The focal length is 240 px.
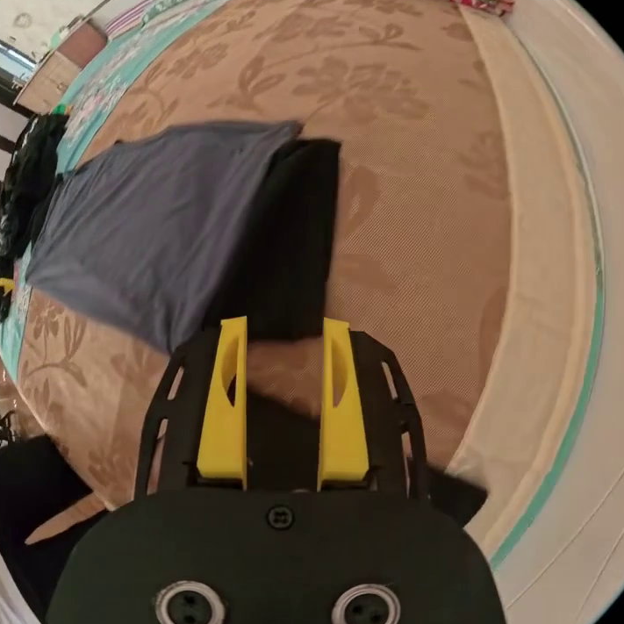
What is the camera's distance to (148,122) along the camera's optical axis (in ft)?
1.458

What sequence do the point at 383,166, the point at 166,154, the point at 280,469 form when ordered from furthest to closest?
the point at 166,154
the point at 383,166
the point at 280,469

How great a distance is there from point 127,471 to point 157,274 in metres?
0.392

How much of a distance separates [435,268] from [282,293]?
0.644 ft

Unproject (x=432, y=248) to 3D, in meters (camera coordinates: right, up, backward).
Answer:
(0.153, 0.079, -0.289)

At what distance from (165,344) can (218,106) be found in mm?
502

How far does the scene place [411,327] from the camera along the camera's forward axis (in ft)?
0.915

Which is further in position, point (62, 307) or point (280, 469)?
point (62, 307)

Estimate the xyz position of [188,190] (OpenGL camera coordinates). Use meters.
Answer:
(-0.208, 0.217, -0.362)

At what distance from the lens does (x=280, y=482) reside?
0.860 ft

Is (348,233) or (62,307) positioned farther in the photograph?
(62,307)

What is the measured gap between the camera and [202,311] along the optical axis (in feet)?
1.078

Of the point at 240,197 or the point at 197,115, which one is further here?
the point at 197,115

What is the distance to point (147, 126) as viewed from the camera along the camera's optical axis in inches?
17.39

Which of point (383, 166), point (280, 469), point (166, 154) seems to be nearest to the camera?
point (280, 469)

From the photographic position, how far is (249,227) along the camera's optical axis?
1.092 ft

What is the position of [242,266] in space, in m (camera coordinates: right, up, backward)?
(-0.095, 0.064, -0.328)

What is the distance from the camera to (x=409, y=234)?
0.296 metres

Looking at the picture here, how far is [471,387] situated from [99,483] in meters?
0.734

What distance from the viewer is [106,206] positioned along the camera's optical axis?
0.405m

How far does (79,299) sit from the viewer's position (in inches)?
15.45

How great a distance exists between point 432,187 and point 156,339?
47.1 centimetres

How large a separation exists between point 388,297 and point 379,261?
46 mm
